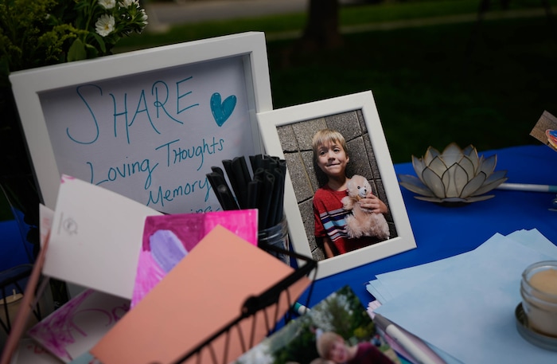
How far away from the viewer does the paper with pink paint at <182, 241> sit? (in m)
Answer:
Looks like 0.850 m.
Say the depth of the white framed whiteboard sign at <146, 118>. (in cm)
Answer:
Depth: 96.9 cm.
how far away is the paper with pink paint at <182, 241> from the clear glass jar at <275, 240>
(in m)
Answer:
I'd say 0.112 m.
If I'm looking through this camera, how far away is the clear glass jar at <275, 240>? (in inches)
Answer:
Looks like 35.6 in.
